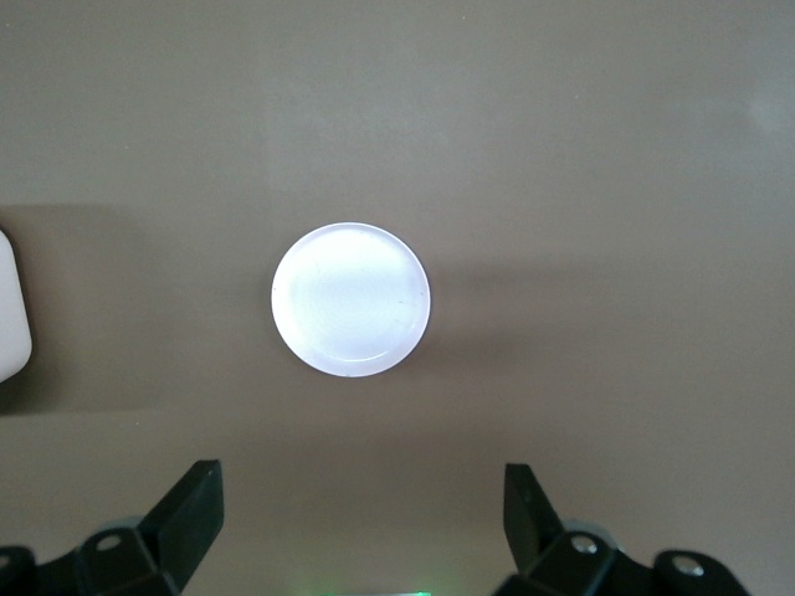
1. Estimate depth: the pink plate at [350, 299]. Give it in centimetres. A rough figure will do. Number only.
58
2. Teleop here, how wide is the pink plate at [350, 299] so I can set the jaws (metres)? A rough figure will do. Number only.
0.19
